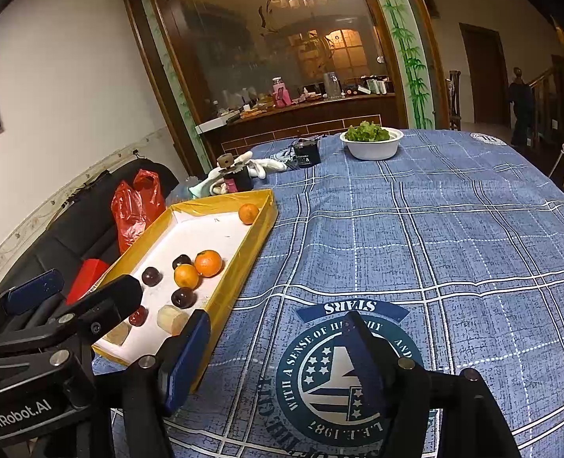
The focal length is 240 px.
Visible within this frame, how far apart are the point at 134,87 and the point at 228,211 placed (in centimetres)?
176.7

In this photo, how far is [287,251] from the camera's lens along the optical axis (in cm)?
30.9

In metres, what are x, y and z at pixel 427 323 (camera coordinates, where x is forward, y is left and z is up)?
(0.172, -0.128, -0.079)

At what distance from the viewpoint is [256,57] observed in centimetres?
120.9

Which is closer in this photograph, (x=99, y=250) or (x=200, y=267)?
(x=200, y=267)

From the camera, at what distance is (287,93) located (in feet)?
3.97

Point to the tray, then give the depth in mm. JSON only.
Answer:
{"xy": [239, 277], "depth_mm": 262}

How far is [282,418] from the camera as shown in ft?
0.45

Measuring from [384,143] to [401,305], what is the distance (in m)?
0.37

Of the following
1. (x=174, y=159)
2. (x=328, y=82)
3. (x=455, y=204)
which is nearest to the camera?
(x=455, y=204)

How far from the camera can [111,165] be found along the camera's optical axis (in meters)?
1.27

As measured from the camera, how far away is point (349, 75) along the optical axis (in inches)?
44.54

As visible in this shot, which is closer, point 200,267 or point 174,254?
point 200,267

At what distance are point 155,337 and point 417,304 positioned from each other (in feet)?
0.93

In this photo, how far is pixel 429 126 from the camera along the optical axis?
114.2 centimetres

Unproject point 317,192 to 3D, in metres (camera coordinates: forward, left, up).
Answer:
(0.409, -0.061, 0.063)

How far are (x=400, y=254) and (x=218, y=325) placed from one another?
210mm

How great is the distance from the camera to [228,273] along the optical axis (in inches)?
9.54
